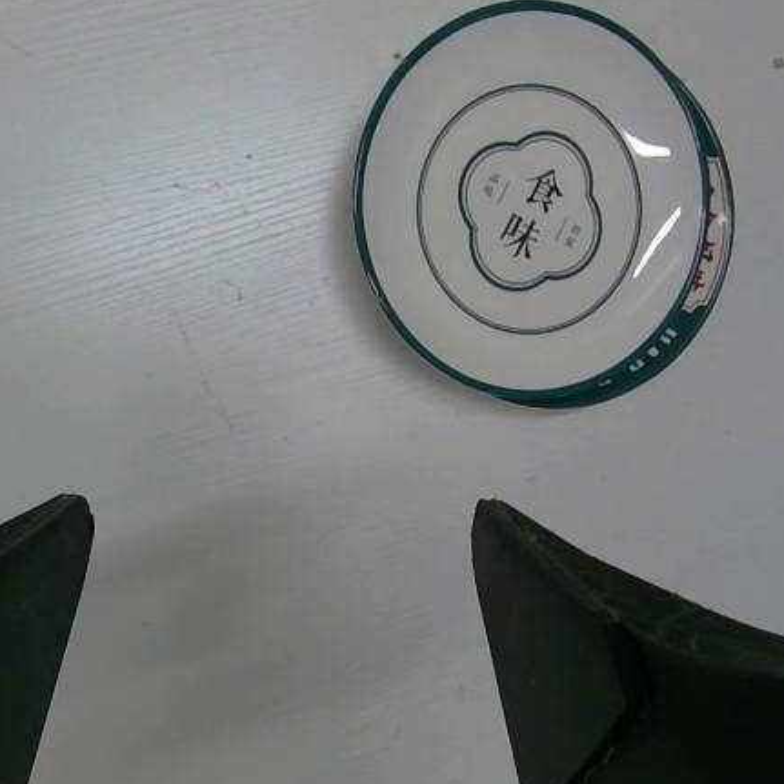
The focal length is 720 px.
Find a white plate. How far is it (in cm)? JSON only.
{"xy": [537, 164], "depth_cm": 34.2}
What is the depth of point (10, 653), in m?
0.11
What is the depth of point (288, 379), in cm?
35.5
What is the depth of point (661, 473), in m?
0.39
